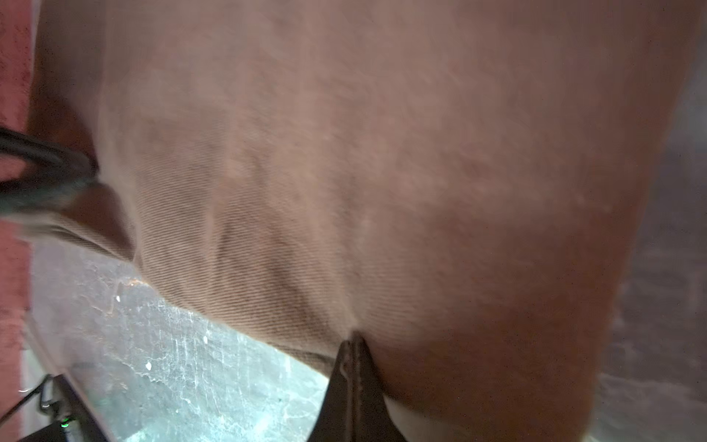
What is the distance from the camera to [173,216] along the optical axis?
12.5 centimetres

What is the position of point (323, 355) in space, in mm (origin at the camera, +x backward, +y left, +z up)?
(-111, 12, -59)

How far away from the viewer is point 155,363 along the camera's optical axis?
22.6 centimetres

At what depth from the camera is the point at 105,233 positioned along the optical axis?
0.164 meters

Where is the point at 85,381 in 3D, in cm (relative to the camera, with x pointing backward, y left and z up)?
(-31.6, 33.6, -20.0)

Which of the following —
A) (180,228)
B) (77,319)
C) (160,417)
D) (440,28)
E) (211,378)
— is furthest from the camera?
(77,319)

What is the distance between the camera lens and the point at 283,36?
0.316 ft

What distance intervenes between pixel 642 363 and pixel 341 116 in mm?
122

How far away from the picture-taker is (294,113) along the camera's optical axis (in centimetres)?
9.5

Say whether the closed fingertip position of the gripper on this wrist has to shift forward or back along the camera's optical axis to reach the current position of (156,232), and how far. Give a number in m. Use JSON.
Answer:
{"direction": "forward", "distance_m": 0.038}

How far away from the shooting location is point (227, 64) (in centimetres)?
11.2

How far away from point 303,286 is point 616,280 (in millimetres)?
104

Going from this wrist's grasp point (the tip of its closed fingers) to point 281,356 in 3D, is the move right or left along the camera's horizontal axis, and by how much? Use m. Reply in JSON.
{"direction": "left", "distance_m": 0.040}

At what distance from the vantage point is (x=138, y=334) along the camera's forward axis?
0.792 feet

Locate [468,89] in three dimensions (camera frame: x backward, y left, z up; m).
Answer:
(-0.073, -0.035, 0.035)

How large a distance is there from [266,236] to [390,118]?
0.216 ft

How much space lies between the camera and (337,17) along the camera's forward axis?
0.279 feet

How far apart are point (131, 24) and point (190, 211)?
115mm

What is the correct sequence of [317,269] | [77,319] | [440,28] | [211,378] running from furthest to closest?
[77,319], [211,378], [317,269], [440,28]

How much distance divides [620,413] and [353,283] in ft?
0.311

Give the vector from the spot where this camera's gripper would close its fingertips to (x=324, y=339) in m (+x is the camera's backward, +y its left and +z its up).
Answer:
(-0.010, 0.009, 0.001)

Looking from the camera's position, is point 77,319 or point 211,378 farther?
point 77,319

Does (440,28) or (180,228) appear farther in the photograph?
(180,228)

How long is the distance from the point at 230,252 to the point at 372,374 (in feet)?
0.245

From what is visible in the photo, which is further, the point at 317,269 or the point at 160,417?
the point at 160,417

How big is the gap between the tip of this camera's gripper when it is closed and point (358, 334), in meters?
0.009

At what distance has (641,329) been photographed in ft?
0.255
